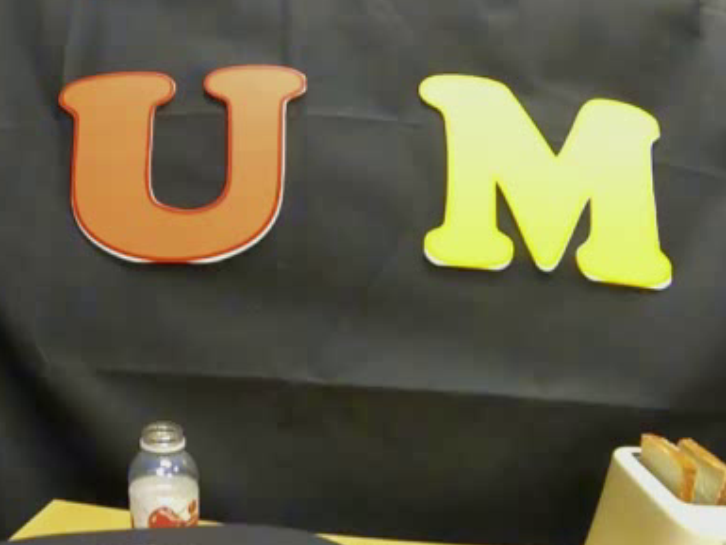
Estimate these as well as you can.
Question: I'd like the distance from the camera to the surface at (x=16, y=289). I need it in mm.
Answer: 704 mm or so.

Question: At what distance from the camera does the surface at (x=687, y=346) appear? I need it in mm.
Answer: Its depth is about 765 mm.

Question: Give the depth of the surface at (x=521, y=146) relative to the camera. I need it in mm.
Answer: About 753 mm from the camera.

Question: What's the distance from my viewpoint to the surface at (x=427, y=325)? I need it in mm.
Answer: Its depth is about 740 mm.

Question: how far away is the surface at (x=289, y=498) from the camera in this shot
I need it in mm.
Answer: Maybe 724 mm.

